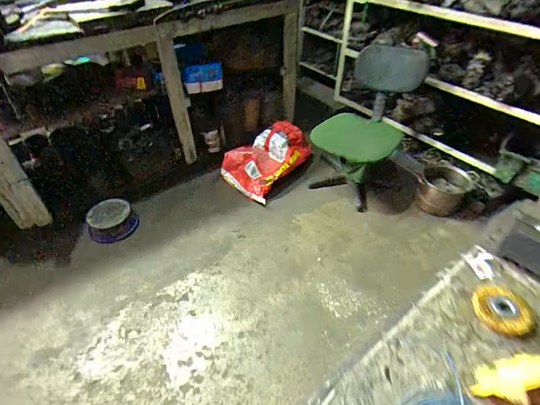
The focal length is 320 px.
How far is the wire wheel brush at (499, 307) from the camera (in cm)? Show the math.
Edge pixels: (473, 291), (533, 330)
Physical size across the line of sight ≈ 14.2 cm
Apparent size = √((533 − 473)² + (330 − 291)²) = 72 px
Depth = focal length × physical size ÷ apparent size = 320 × 14.2 ÷ 72 = 63.1 cm
